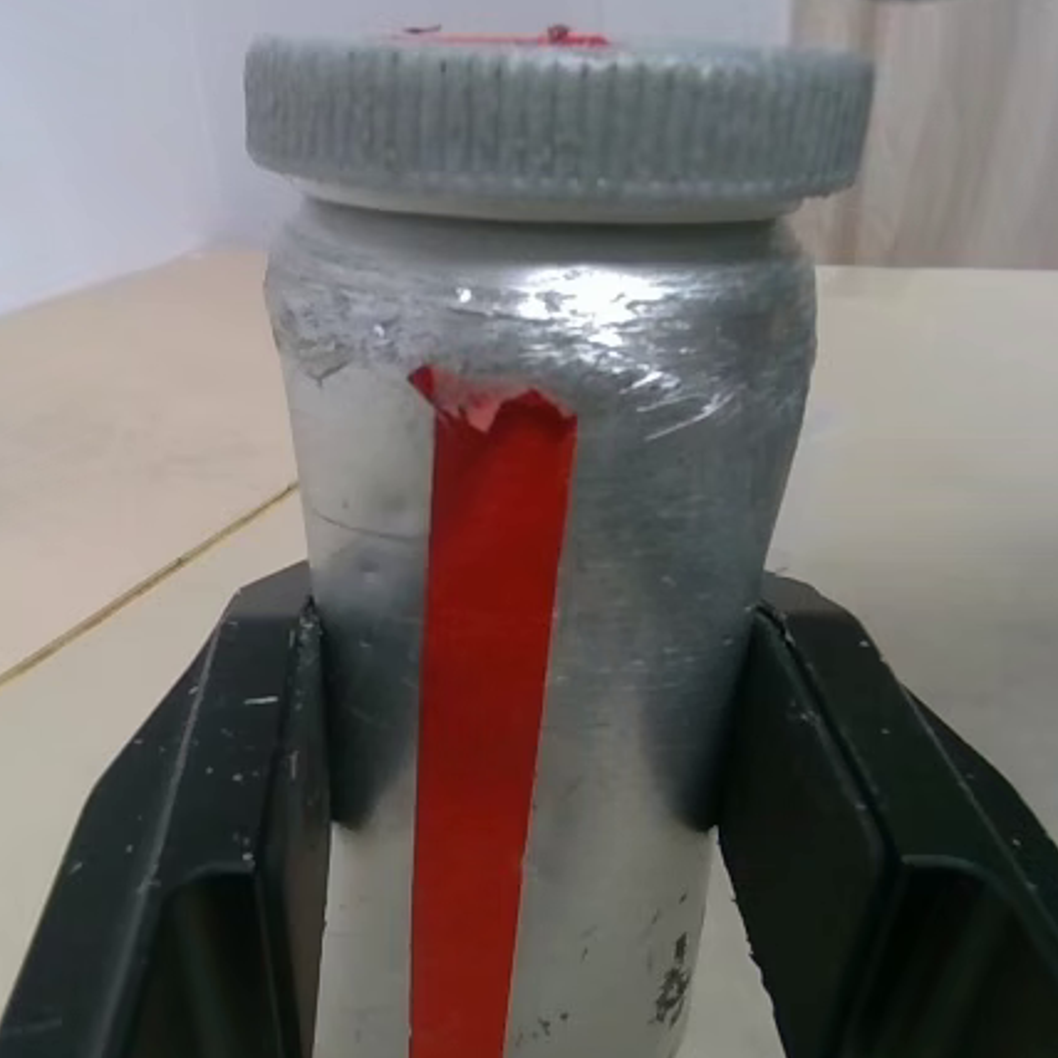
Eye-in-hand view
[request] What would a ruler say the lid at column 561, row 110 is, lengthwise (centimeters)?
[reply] 4.2cm, roughly.
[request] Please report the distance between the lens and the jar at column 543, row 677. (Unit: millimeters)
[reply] The depth is 69mm.
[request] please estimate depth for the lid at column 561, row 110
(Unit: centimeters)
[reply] Depth: 5.8cm.
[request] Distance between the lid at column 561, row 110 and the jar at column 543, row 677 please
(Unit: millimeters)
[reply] I get 37mm.
